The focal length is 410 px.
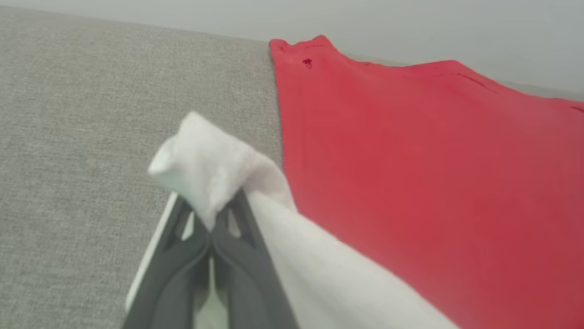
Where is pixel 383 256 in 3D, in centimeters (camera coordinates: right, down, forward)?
(4.1, 4.2, 19.6)

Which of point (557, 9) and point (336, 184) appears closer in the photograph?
point (336, 184)

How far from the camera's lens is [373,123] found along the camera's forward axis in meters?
0.276

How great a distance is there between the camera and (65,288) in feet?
0.470

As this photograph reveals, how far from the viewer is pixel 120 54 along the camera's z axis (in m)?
0.282

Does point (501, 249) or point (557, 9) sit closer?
point (501, 249)

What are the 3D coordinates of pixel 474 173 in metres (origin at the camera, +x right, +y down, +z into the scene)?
(0.107, 0.005, 0.259)

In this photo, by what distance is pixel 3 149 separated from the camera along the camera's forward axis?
0.600 feet

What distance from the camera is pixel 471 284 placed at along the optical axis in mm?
195

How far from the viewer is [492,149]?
0.288 metres

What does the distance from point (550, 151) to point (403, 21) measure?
0.322m

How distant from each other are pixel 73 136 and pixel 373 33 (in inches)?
18.30

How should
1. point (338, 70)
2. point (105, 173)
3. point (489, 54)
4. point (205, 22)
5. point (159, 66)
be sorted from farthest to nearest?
point (489, 54)
point (205, 22)
point (338, 70)
point (159, 66)
point (105, 173)

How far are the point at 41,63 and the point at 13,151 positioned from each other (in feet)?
0.309

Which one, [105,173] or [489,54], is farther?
[489,54]

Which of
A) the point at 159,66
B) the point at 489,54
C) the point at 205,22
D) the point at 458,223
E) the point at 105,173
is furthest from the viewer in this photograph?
the point at 489,54

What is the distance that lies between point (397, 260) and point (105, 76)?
0.206 metres

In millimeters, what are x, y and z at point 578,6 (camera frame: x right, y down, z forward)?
(381, -212, 589)

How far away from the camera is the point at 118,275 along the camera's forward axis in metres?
0.153

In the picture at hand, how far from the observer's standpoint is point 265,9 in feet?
1.739

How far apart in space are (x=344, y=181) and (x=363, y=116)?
0.074 m

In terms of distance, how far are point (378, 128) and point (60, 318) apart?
20.8cm

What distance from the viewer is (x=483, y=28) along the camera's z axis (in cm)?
59.2
